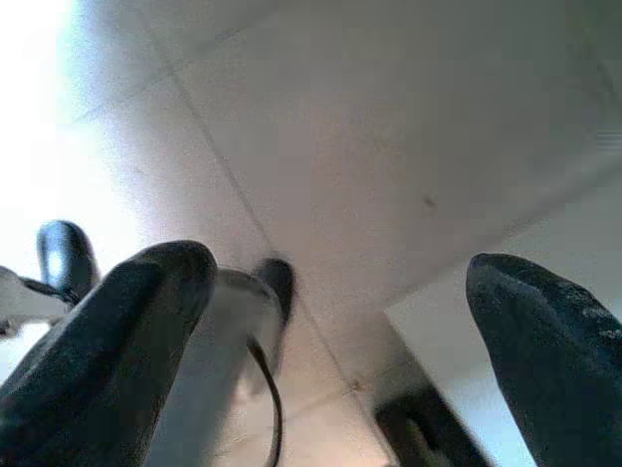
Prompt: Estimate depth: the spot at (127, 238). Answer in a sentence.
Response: The distance between the camera and the spot at (127, 238) comes out to 629 millimeters.

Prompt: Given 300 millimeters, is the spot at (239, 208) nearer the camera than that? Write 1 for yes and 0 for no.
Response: 0

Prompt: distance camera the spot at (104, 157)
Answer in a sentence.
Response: From where the picture was taken, the spot at (104, 157) is about 618 millimeters away.

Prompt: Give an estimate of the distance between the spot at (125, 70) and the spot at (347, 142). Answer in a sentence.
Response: distance from the spot at (125, 70) to the spot at (347, 142) is roughly 351 millimeters

